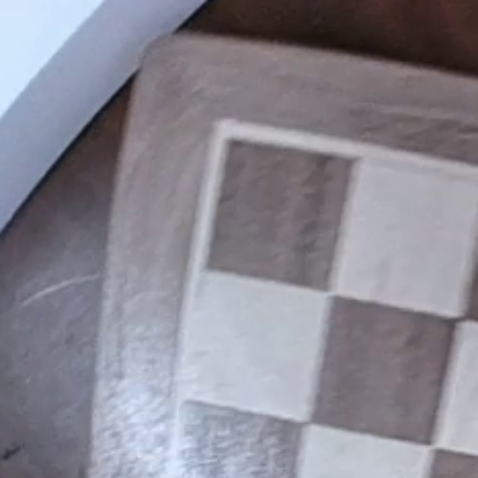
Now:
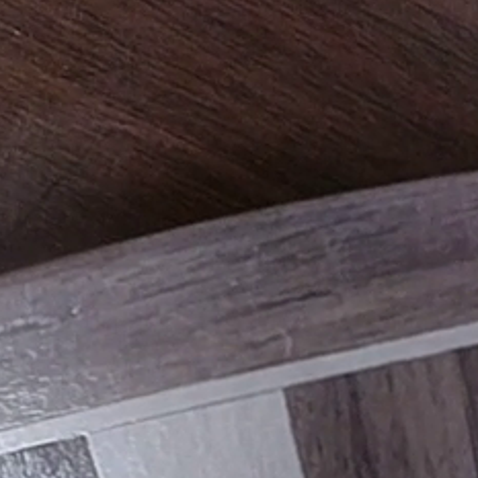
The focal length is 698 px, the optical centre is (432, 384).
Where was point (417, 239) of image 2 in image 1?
out of view
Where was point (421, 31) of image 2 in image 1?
out of view
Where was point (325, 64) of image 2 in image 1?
out of view
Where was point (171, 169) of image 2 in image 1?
out of view
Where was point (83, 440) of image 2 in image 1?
out of view
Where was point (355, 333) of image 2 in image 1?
out of view
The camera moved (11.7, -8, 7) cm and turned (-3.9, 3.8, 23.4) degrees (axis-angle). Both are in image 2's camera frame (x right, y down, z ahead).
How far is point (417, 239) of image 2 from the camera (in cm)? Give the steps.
In image 1: out of view, so can't triangulate
Depth ≈ 9.3 cm
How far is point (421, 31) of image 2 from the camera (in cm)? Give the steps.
In image 1: out of view, so can't triangulate
Depth ≈ 10.9 cm
